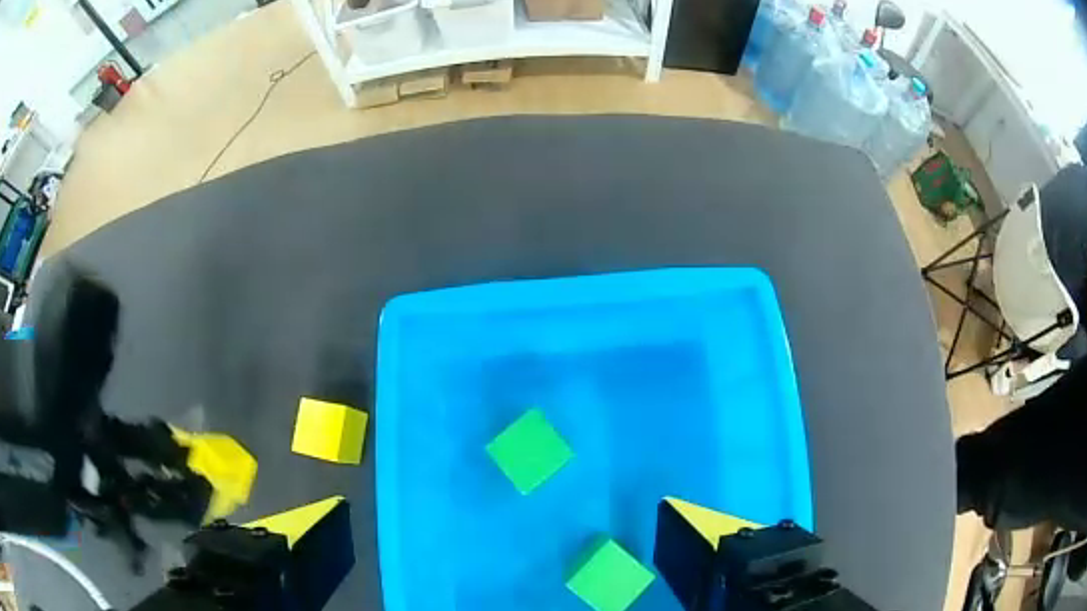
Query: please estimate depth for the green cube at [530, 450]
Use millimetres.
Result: 182 mm
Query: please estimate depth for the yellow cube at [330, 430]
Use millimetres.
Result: 201 mm
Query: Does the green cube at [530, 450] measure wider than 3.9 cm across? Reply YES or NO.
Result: NO
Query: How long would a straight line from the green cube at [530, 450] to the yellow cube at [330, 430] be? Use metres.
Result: 0.104 m
